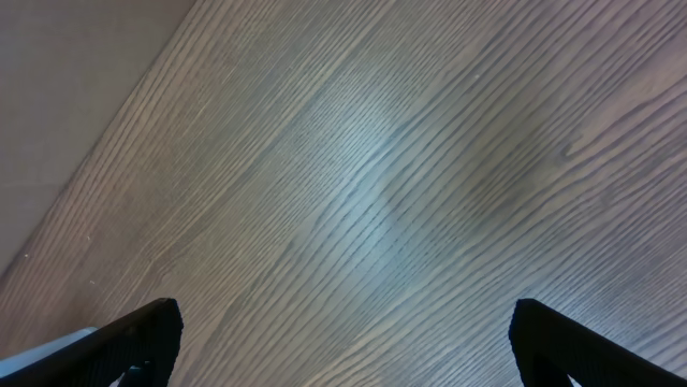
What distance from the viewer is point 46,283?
1.502 feet

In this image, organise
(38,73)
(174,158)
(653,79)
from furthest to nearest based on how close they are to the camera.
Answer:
(174,158)
(38,73)
(653,79)

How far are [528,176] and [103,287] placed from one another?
503 millimetres

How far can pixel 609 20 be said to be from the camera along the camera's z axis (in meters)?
0.286

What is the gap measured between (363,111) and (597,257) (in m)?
0.248

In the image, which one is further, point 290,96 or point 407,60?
point 290,96

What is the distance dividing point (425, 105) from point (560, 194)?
0.143 m

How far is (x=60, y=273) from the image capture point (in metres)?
0.450

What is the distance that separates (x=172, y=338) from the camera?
93mm

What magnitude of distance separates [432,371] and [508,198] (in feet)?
0.614

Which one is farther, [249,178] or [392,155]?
[249,178]

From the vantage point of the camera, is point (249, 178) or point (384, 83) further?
point (249, 178)

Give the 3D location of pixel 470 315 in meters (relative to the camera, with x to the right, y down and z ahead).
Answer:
(0.125, 0.119, 0.334)

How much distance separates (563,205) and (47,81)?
0.478 metres

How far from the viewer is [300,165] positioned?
0.360 m

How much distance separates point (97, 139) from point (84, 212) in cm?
9.5

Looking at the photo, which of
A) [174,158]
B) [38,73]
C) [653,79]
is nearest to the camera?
[653,79]

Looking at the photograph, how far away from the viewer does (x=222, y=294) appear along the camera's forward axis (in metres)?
0.396

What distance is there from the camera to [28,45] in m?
0.280

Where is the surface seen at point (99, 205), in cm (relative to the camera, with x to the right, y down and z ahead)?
(-29.7, 1.7, 42.6)

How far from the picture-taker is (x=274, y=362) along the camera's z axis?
1.276ft

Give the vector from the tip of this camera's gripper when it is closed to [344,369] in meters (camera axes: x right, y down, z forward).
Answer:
(0.004, 0.154, 0.275)

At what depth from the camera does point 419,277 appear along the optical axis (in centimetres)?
34.2

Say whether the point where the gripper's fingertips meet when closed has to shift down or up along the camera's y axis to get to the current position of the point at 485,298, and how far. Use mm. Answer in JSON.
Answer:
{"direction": "down", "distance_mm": 66}

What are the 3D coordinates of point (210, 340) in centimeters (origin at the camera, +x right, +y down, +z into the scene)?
(-15.2, 17.3, 40.6)

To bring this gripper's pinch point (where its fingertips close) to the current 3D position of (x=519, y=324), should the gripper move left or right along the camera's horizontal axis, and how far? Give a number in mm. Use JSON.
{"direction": "right", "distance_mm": 47}

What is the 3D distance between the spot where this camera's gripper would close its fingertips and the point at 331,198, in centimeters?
26.2
